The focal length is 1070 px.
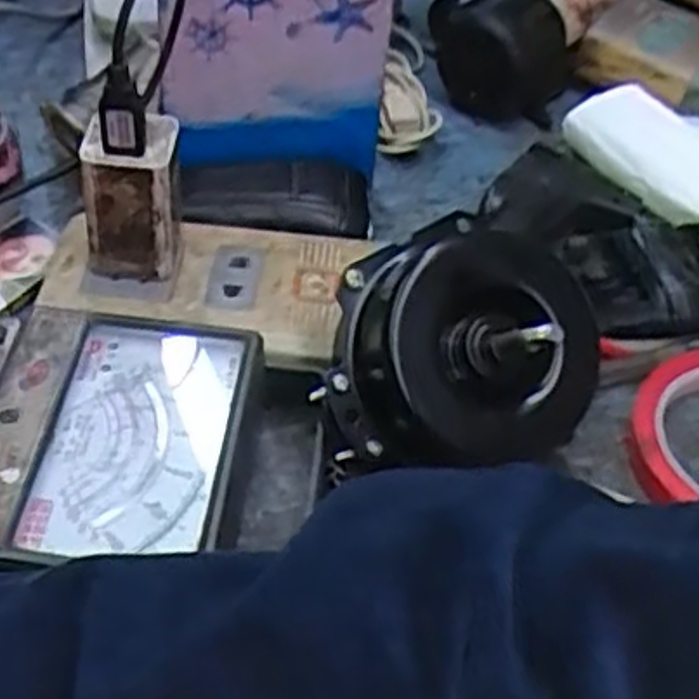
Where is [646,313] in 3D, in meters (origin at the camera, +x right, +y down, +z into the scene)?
(0.122, -0.015, 0.453)

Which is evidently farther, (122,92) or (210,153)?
(210,153)

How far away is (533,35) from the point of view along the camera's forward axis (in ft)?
1.862

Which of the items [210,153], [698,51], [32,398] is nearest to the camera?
[32,398]

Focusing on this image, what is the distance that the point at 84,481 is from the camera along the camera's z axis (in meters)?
0.350

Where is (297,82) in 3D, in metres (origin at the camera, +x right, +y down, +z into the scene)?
(-0.023, -0.116, 0.471)

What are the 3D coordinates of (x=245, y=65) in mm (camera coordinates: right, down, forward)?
(-45, -122, 463)

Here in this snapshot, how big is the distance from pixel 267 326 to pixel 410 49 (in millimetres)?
267

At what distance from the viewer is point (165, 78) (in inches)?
17.70

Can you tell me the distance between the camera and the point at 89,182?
400 mm

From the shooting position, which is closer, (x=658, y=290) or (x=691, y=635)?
(x=691, y=635)

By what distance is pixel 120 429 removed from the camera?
1.205 ft

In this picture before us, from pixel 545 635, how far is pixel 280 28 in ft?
1.066

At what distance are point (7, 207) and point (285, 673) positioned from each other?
34.5 centimetres

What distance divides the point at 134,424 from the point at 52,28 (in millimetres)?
335

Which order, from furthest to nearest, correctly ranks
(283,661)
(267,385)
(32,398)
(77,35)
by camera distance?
(77,35) → (267,385) → (32,398) → (283,661)

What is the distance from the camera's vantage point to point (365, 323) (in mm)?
383

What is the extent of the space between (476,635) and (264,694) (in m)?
0.040

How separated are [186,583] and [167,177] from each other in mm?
205

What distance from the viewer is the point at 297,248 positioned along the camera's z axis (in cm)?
45.1

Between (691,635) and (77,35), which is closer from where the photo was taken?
(691,635)

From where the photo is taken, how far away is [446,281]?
0.364 m

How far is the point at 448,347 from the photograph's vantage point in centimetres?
37.2
